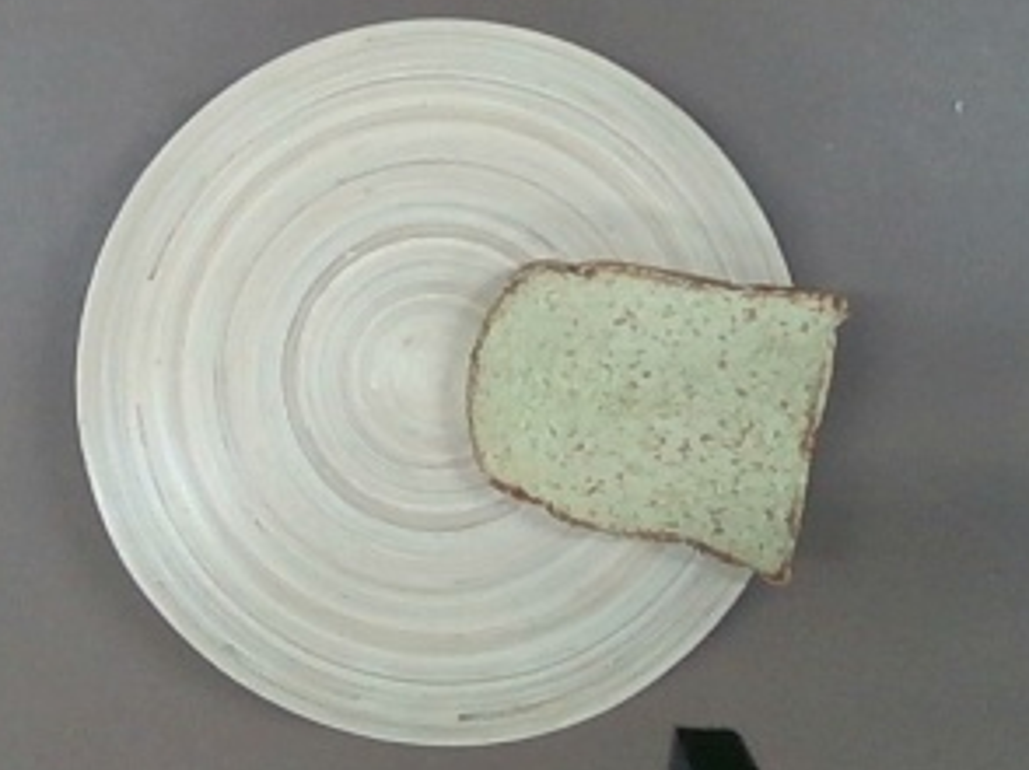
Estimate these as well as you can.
Operator: I'd like to know the width of the bread. Answer in cm.
Robot: Approximately 13.9 centimetres.
Operator: How far would I have to move to get from the plate at pixel (309, 260) to the bread at pixel (642, 400) in a straight line? Answer in cm.
Robot: approx 15.1 centimetres
